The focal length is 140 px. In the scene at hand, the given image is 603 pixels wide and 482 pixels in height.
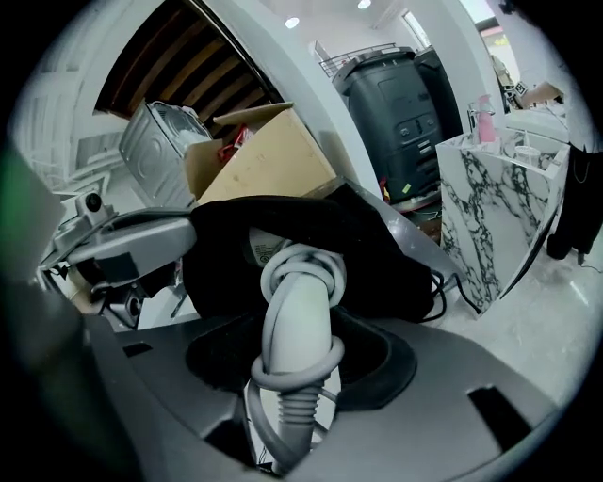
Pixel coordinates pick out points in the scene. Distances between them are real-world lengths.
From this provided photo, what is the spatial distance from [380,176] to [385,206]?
0.797 metres

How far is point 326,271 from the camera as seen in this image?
9.5 cm

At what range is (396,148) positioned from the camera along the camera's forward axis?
2.181 ft

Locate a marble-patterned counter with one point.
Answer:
(490, 206)

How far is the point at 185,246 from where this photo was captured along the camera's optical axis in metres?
0.080

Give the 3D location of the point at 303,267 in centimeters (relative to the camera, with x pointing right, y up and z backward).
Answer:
(0.2, -2.0, -9.3)

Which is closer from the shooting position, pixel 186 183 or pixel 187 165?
pixel 187 165

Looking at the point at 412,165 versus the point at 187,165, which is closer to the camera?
the point at 187,165

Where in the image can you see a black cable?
[443,282]

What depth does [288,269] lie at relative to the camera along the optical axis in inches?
3.69

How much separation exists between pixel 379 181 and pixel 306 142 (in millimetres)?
659

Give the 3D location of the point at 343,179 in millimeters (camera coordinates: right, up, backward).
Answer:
(139, 196, -444)

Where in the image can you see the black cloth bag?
(386, 260)

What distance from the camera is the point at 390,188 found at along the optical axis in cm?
82.4

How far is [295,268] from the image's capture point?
9.3 centimetres

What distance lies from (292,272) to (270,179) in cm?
47.8

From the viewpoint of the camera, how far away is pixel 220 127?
153.0 centimetres

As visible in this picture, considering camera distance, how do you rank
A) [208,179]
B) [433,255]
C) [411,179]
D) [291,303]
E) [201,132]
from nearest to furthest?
[291,303] → [433,255] → [208,179] → [411,179] → [201,132]

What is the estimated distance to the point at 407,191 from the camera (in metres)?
0.776

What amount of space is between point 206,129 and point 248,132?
748 mm
